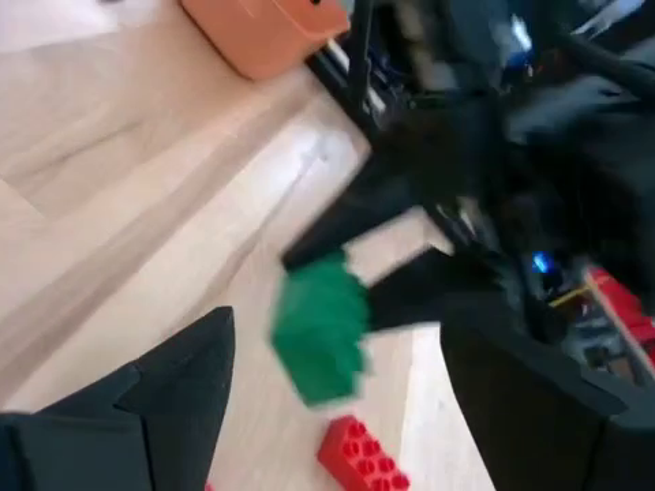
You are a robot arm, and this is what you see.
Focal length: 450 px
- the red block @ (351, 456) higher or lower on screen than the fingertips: lower
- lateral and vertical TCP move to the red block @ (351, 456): right by 24 mm and down by 159 mm
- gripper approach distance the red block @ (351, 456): 113 mm
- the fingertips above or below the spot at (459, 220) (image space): below
